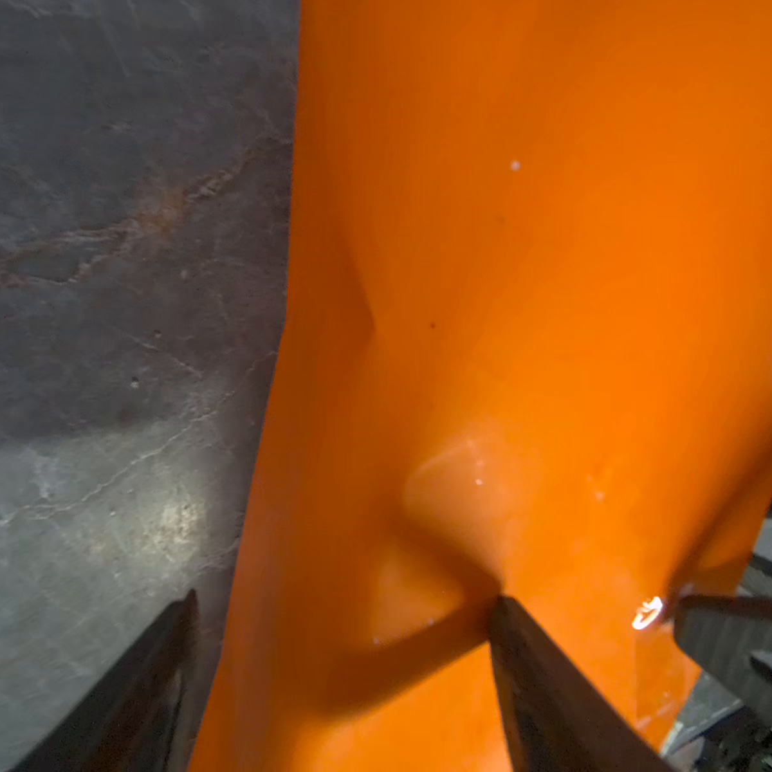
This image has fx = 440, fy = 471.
The paper at x=579, y=267 appears at a camera distance of 67 mm.
Relative to the jaws, the side-to-side position of the paper at x=579, y=267 is 38 mm to the right.
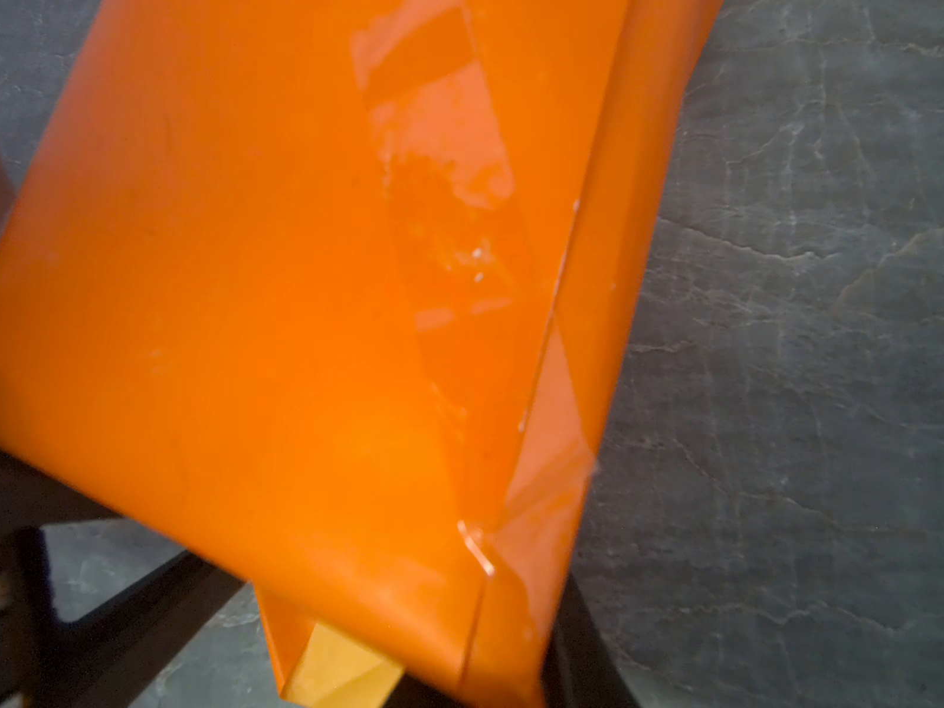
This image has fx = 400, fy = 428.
The paper at x=488, y=643 appears at a camera distance of 57 mm.
Relative to the jaws, the side-to-side position of the paper at x=488, y=643 is 2 mm to the left.
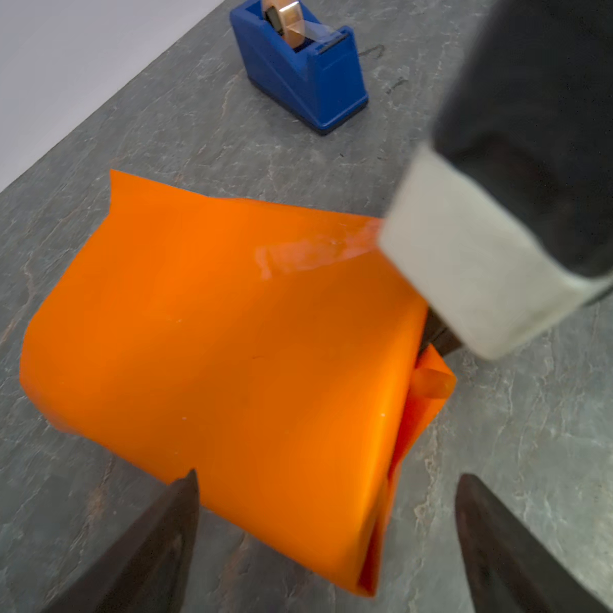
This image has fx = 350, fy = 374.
The blue tape dispenser at x=301, y=70 appears at a camera distance of 315 mm.
Relative to the jaws, the side-to-side position of the blue tape dispenser at x=301, y=70 is 11 mm to the left.
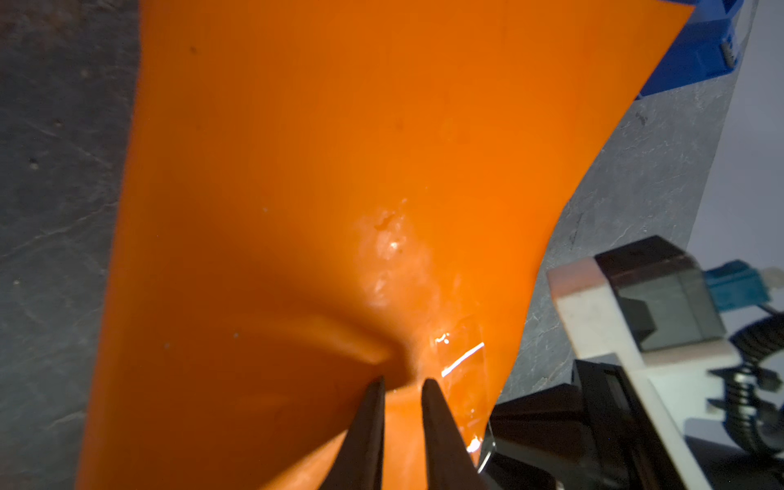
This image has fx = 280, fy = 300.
The tape dispenser at x=695, y=46 appears at a camera distance of 197 mm.
Relative to the jaws, the side-to-side position of the tape dispenser at x=695, y=46 is 216 mm to the right.
